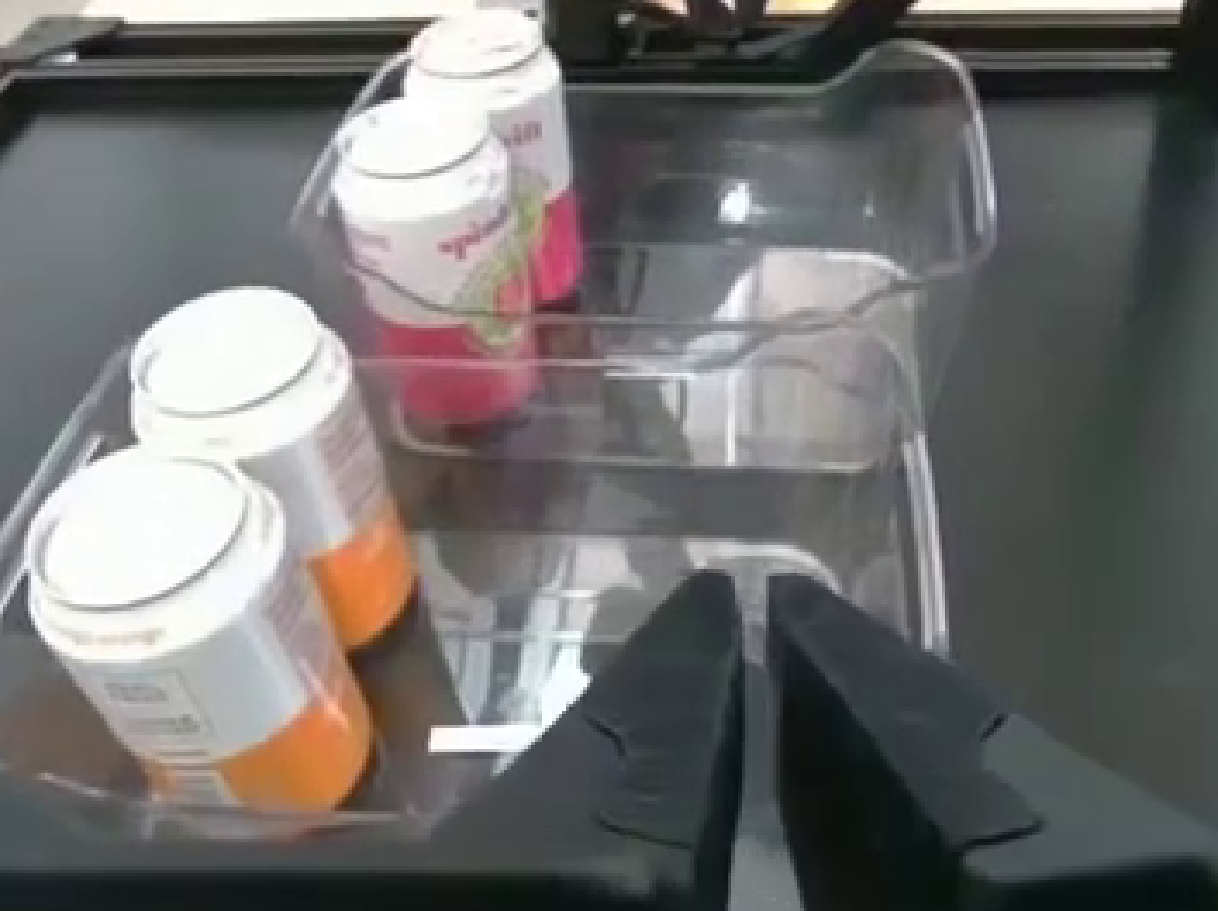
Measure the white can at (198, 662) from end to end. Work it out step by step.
Real span ≈ 11.3 cm
Edges: (108, 455), (263, 809)
Apparent span = √((263 − 108)² + (809 − 455)²) = 386 px
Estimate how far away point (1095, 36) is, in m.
0.719
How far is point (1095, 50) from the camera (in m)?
0.718
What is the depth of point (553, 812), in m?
0.061
